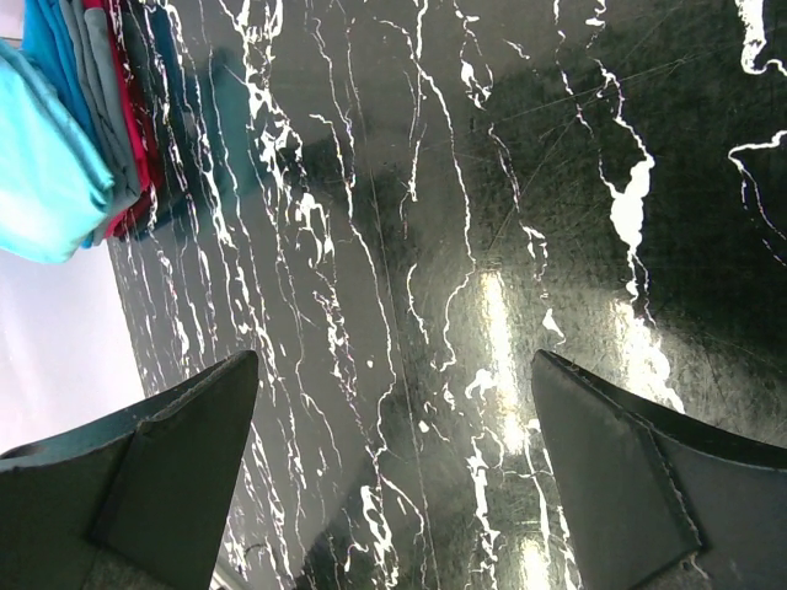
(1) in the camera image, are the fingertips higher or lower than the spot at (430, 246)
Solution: lower
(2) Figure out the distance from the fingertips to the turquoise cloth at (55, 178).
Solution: about 44.0 cm
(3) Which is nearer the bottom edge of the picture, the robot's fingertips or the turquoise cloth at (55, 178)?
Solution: the robot's fingertips
